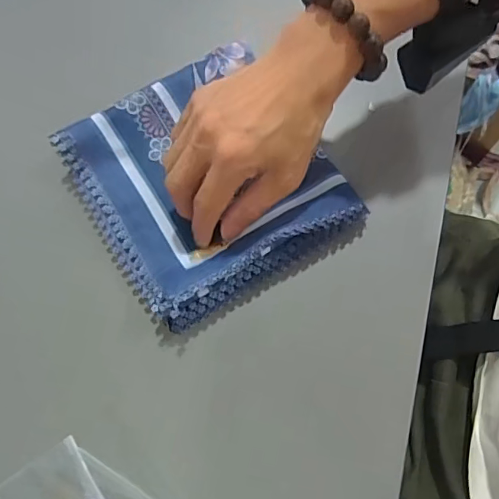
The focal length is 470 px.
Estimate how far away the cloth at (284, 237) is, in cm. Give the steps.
Edges: (123, 277), (328, 157)
Physical size ≈ 18.9 cm
Apparent size = √((328 − 123)² + (277 − 157)²) = 238 px
Distance = focal length × physical size ÷ apparent size = 470 × 18.9 ÷ 238 = 37.3 cm
